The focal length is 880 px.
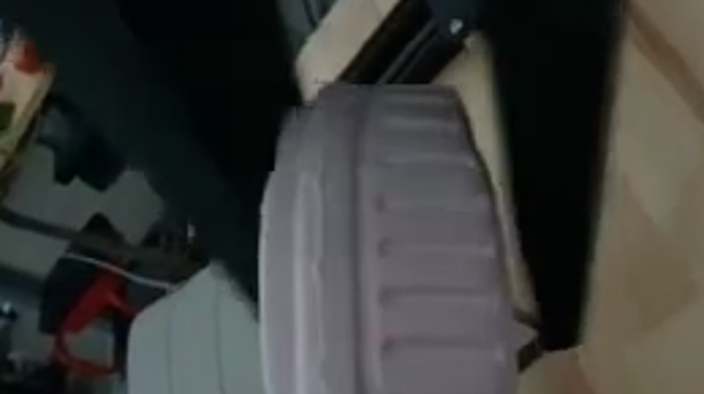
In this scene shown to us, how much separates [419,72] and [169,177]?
0.564 meters

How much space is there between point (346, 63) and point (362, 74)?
1.43 inches

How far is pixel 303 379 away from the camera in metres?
0.087

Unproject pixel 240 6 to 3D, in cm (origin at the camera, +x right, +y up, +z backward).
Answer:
(-1.2, 2.1, -10.1)

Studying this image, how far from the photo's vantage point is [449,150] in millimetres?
105

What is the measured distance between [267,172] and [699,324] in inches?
13.52

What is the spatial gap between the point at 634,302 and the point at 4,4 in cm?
38.7

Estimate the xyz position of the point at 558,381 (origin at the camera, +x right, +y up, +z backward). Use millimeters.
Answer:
(106, -95, -446)

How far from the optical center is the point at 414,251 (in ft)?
0.308

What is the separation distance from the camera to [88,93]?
10.1cm

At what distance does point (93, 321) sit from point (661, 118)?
8.521 ft

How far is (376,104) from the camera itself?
11.1 cm

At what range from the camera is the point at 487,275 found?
0.304 feet

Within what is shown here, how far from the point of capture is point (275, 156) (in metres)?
0.106

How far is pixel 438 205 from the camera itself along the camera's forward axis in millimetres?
98

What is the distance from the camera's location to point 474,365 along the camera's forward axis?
0.087 metres

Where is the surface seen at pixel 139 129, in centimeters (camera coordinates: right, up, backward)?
(-2.4, 0.8, -10.2)
